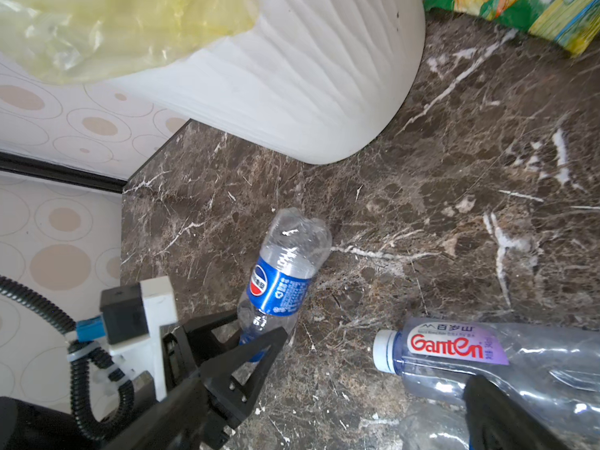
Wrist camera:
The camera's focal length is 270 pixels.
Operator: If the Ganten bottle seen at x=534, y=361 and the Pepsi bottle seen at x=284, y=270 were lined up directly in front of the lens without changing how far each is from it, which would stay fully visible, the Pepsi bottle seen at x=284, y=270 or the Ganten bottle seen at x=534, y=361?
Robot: the Ganten bottle
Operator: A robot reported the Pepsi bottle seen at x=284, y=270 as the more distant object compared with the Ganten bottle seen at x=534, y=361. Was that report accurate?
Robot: yes
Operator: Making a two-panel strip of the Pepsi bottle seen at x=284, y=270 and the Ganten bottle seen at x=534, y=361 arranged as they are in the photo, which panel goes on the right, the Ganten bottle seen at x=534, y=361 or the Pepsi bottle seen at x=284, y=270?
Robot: the Ganten bottle
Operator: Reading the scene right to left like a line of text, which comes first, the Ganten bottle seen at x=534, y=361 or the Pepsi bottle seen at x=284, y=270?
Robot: the Ganten bottle
